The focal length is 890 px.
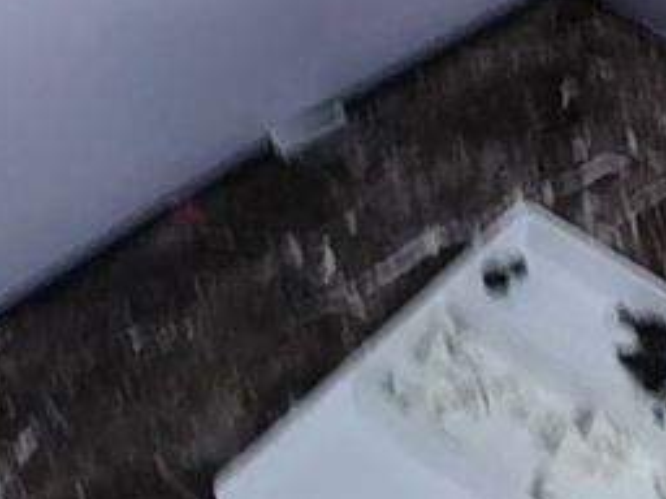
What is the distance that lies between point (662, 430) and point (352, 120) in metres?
0.332

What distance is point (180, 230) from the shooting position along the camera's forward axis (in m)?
0.597

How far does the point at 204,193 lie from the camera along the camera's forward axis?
2.029 feet

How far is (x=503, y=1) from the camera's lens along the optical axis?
0.777 m

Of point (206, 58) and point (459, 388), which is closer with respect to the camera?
point (459, 388)

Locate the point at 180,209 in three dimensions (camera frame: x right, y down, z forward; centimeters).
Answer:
(-10.5, -2.8, 61.0)

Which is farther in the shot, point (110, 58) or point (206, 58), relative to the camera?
point (206, 58)

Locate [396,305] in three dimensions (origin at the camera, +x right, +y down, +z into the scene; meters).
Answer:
(0.039, 0.034, 0.544)

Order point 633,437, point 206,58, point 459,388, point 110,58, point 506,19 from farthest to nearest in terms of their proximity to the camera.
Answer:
point 506,19 > point 206,58 > point 110,58 > point 459,388 > point 633,437

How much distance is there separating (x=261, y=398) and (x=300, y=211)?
0.149 meters

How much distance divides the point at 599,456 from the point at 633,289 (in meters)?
0.107

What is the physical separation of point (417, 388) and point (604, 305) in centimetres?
13.2

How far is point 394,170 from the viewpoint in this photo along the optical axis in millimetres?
624

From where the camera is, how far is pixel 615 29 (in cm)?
73.4

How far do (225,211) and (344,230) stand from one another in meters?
0.083

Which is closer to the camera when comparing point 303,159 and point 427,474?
point 427,474

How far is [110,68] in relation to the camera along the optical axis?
0.541m

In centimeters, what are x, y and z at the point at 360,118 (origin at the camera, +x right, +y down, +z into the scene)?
(2.0, -9.8, 66.4)

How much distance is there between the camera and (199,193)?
2.031 ft

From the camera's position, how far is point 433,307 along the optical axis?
0.509m

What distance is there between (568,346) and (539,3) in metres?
0.377

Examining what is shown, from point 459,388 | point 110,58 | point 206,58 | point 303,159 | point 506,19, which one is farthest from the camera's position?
point 506,19

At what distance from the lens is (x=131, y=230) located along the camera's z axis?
61.2cm
